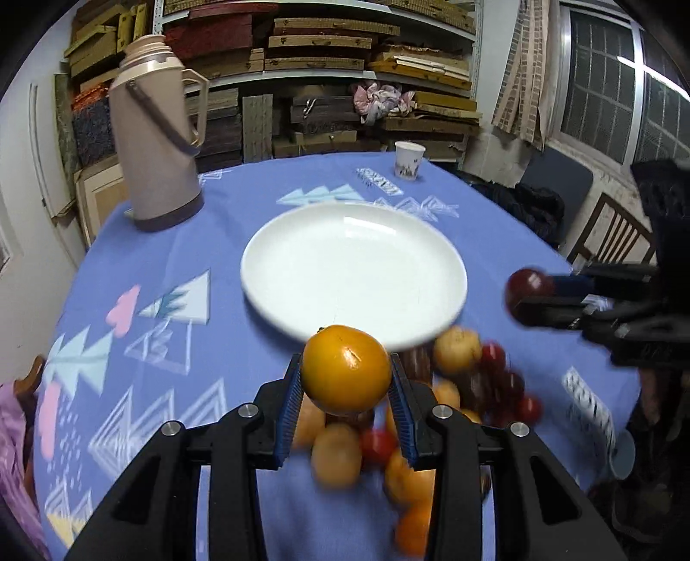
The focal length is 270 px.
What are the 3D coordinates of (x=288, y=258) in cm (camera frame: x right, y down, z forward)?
(-7.2, -4.4, 32.4)

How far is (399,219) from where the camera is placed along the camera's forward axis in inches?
14.62

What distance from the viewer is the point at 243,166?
0.598 meters

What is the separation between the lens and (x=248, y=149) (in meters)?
1.218

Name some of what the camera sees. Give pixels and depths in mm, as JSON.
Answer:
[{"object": "round yellow-orange fruit", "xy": [346, 368], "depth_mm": 92}]

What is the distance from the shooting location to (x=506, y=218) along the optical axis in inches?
18.72

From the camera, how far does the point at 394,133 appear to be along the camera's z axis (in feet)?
4.271

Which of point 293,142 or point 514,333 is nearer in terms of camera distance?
point 514,333

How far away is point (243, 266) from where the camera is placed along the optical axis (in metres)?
0.265

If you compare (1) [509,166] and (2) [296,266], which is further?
(1) [509,166]

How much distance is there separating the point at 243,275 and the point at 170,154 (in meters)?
0.298

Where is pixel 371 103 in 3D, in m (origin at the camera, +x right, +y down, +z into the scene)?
(0.134, -1.022, 1.153)

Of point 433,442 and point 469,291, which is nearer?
point 433,442

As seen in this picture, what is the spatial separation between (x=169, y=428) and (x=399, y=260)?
0.316 m

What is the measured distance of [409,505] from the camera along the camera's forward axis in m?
0.126

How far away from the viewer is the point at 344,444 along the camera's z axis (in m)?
0.148

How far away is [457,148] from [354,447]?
1.848 metres

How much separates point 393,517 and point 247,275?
0.256 m
